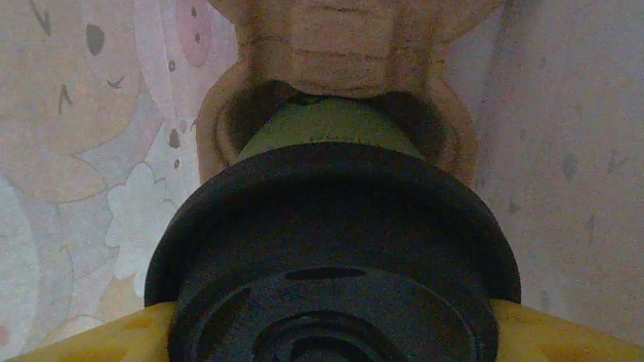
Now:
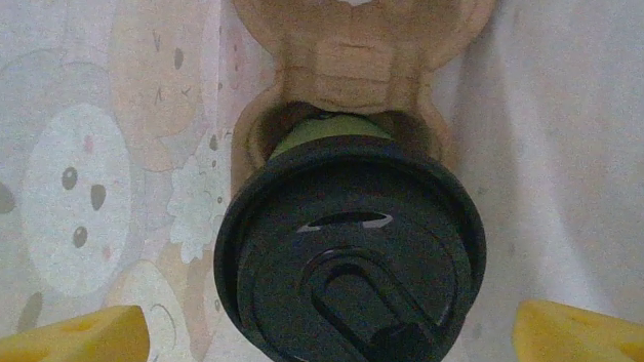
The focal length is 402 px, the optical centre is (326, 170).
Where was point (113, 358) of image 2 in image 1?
on the gripper
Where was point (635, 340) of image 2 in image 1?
on the gripper
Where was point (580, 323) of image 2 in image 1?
on the gripper
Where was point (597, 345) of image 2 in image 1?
on the gripper
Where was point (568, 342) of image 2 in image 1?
on the gripper
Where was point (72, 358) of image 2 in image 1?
on the gripper
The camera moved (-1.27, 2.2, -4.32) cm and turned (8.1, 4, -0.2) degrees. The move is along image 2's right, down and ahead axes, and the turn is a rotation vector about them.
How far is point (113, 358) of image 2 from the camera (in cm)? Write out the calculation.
Match in image 1: it moves with the camera, so can't triangulate
Estimated depth ≈ 8.0 cm
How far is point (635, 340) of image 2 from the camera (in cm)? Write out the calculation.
Match in image 1: it moves with the camera, so can't triangulate
Estimated depth ≈ 7.1 cm
